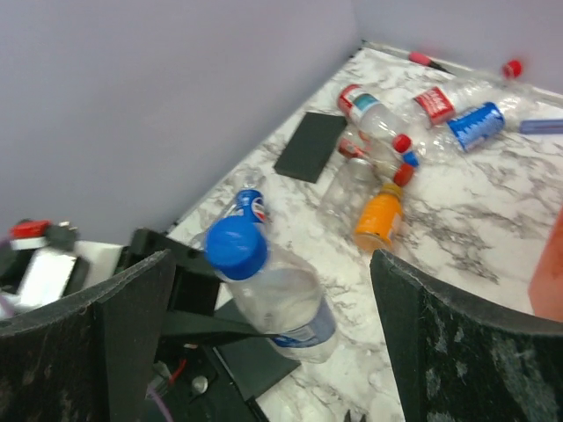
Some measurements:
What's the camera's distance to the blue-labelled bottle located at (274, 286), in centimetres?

Close to 19.1 cm.

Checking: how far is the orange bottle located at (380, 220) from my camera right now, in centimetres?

Maybe 53.9 cm.

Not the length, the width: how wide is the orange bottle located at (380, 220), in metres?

About 0.062 m, judging by the image.

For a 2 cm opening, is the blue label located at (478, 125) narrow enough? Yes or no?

No.

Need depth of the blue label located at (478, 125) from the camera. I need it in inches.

Roughly 22.7 in from the viewpoint.

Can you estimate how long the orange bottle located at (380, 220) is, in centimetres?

Roughly 12.7 cm.

